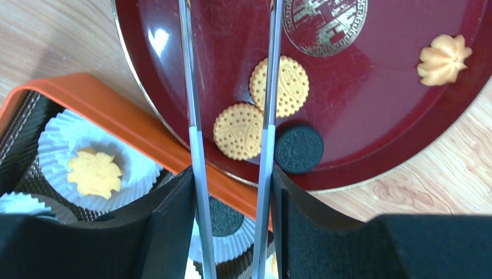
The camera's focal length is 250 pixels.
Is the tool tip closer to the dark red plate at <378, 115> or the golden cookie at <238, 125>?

The golden cookie.

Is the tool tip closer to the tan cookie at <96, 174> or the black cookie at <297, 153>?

The black cookie.

